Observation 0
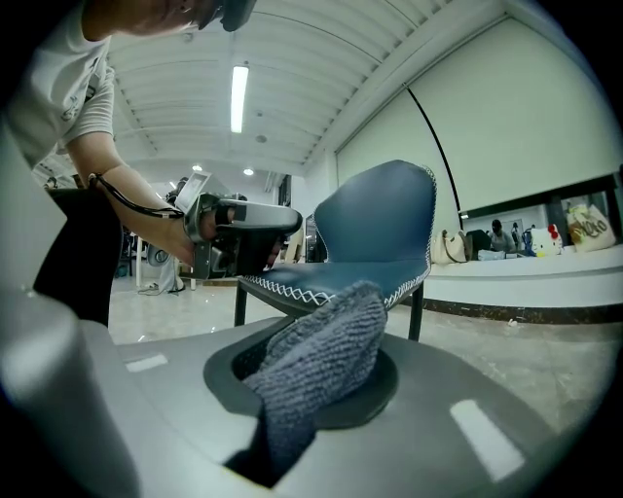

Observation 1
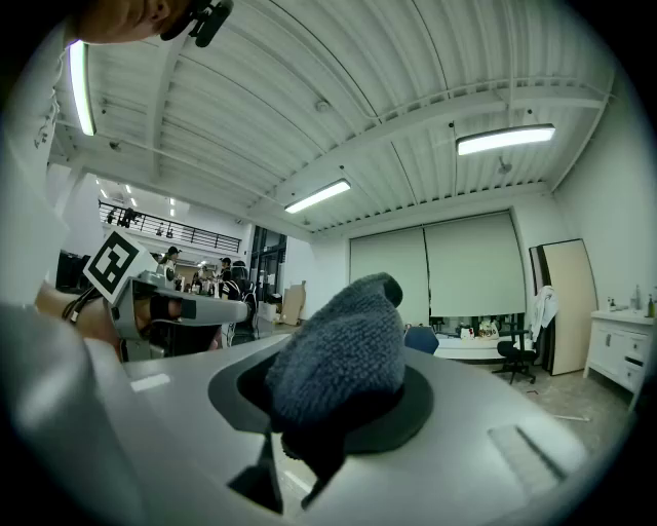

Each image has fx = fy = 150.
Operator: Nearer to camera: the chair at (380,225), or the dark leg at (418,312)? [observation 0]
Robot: The dark leg.
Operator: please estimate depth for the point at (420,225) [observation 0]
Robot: Close to 0.34 m.
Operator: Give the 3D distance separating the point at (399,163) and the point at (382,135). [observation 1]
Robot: Best guess: 0.72 m.
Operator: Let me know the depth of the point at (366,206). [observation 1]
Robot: The point at (366,206) sits about 3.01 m away.
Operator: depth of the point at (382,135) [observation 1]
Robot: 1.26 m.
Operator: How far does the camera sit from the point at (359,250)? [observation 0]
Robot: The camera is 0.49 m from the point at (359,250).
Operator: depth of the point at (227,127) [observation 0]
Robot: Roughly 2.19 m from the viewpoint.
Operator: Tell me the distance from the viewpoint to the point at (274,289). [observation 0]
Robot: 0.15 m from the camera.
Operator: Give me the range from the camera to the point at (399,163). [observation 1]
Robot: Somewhere near 1.82 m.
